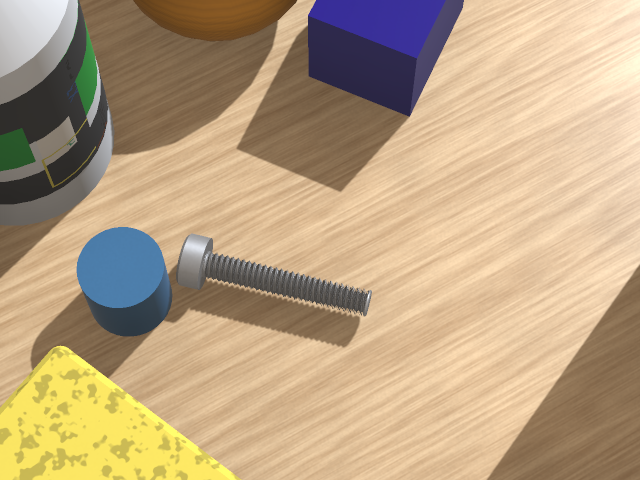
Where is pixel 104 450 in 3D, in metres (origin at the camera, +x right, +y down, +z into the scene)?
(-0.053, 0.052, 0.350)

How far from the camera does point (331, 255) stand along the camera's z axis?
0.411m

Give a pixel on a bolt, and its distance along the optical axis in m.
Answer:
(261, 277), 0.397 m

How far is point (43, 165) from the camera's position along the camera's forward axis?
1.269 feet

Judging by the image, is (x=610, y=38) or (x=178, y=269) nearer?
(x=178, y=269)

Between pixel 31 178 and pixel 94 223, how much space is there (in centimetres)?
3.1

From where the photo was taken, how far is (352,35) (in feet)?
1.317

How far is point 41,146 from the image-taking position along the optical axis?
378 millimetres

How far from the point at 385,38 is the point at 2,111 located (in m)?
0.111

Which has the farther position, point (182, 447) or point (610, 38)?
point (610, 38)

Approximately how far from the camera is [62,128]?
14.90 inches

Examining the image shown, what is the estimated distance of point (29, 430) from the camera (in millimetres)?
352

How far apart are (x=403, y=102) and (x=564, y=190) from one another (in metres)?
0.055

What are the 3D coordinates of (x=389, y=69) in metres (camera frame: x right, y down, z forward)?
(0.020, -0.049, 0.409)

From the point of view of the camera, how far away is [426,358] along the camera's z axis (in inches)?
15.70

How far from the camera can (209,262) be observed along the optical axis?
1.309 ft

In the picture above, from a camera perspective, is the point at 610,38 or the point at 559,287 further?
the point at 610,38

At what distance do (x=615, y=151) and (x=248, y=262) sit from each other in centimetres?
11.7
